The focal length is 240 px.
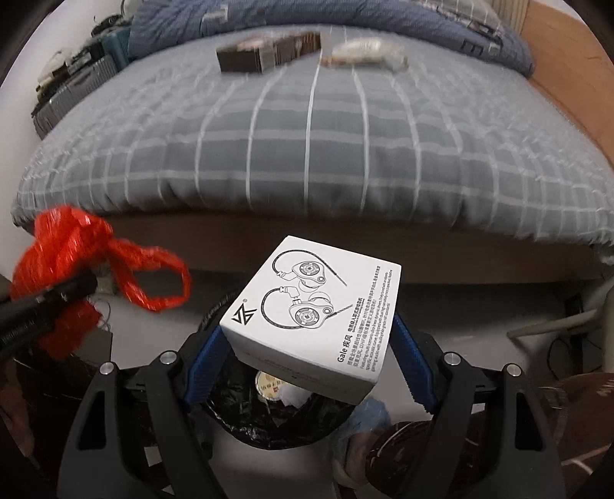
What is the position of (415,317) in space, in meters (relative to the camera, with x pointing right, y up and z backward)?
(0.291, -0.190, -0.608)

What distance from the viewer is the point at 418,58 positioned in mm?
354

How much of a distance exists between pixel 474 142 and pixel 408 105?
0.263ft

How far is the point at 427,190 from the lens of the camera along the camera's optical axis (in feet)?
0.612

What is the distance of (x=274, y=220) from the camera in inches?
10.15

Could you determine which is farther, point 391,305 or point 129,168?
point 129,168

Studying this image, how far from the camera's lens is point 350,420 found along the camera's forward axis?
435 millimetres

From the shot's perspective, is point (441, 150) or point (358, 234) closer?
point (441, 150)

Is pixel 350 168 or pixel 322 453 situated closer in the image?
pixel 350 168

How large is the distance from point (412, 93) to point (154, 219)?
14.62 inches

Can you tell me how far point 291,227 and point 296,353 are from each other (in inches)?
7.66

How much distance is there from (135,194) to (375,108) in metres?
0.258

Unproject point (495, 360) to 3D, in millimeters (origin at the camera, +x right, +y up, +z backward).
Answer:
(573, -346, -519)

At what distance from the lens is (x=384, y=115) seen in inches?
7.49

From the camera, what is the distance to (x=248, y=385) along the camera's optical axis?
45.2 centimetres

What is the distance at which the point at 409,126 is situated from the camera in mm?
188

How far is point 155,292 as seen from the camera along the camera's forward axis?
64.1cm
